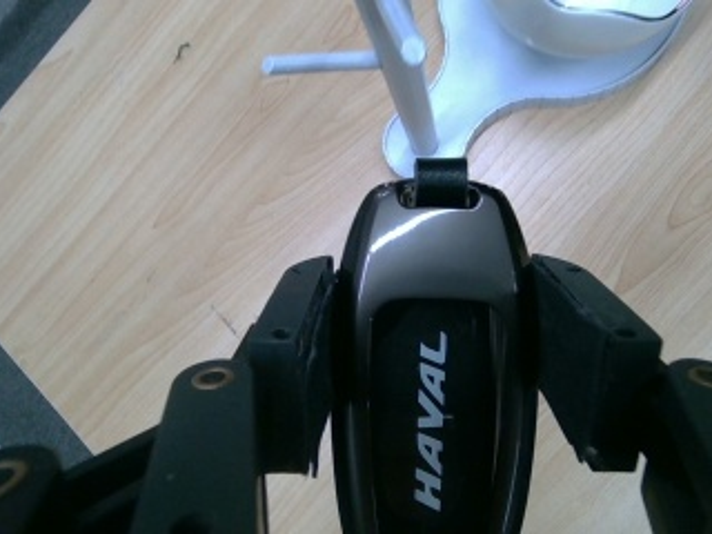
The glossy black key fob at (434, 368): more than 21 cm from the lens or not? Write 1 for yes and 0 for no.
0

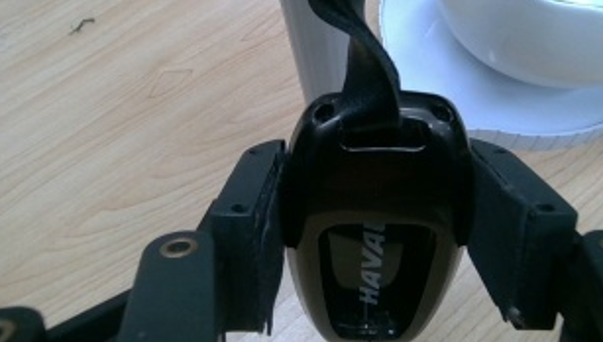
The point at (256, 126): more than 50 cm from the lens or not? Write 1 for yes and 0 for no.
0

